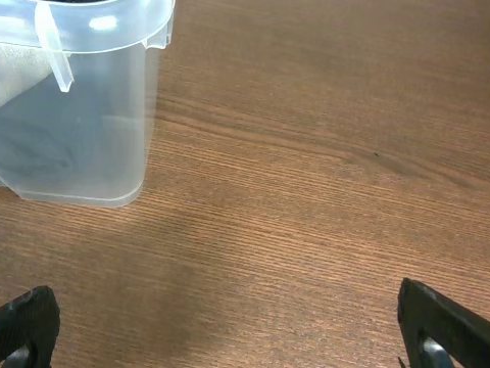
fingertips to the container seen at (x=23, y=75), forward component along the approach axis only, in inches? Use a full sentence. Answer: In the pointing direction, the distance still to close between the jaws and the container seen at (x=23, y=75) is 1.8 inches.
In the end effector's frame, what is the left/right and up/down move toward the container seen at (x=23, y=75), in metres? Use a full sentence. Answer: The alignment correction needed for the container seen at (x=23, y=75) in the gripper's frame is 0.065 metres left and 0.058 metres up.
